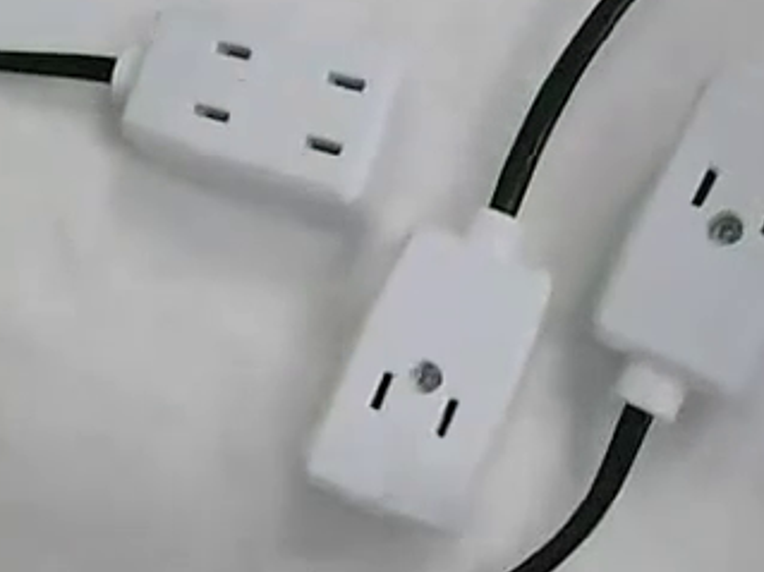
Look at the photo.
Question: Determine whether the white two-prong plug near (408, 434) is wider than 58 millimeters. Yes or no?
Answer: no

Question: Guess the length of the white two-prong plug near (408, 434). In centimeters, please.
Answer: around 4.9 centimeters

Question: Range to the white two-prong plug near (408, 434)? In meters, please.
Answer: around 0.164 meters

